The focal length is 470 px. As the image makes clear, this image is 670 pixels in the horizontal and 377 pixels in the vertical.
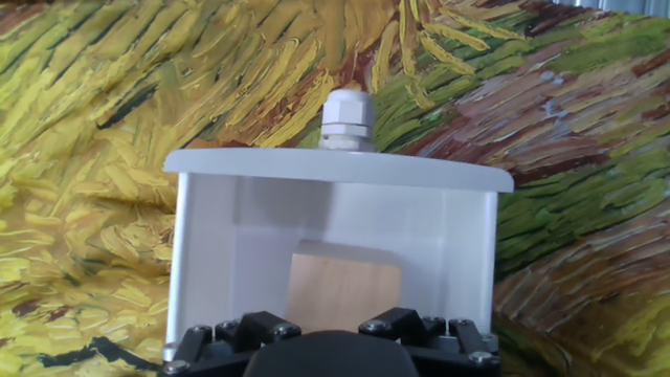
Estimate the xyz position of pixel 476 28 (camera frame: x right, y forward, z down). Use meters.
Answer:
(0.120, 0.412, -0.135)

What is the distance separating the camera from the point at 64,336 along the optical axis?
415 mm

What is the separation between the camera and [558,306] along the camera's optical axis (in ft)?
1.344

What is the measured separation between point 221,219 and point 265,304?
0.221 ft

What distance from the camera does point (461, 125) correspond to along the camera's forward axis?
0.414m

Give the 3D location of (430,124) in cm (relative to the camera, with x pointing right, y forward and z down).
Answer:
(8.1, 41.5, -5.3)

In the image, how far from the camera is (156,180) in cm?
41.7

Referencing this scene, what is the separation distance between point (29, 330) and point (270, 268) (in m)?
0.256

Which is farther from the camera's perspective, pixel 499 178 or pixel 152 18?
pixel 152 18

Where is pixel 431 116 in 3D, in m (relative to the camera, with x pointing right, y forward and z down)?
(0.082, 0.415, -0.060)

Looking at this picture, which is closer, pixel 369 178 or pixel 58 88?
pixel 369 178

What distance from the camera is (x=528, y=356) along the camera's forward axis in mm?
409

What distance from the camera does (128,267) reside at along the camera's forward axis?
41.6 cm

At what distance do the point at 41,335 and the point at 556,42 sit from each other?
1.692 feet

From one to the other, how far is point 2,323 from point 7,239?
2.89 inches

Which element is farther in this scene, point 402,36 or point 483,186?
point 402,36

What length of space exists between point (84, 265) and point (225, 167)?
263 mm

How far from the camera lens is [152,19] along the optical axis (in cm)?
40.9

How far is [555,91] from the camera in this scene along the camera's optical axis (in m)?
0.411

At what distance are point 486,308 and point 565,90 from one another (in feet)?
0.862

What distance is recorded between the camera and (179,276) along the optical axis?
23.5cm
